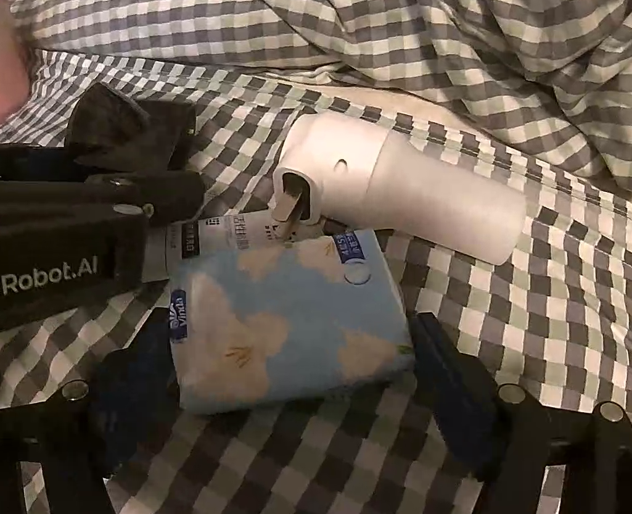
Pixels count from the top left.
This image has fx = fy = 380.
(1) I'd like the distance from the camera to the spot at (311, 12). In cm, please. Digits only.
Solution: 19.0
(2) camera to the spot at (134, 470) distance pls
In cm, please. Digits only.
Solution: 10.2
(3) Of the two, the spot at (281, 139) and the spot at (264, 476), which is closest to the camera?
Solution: spot at (264, 476)
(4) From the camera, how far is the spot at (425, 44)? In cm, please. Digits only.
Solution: 19.1
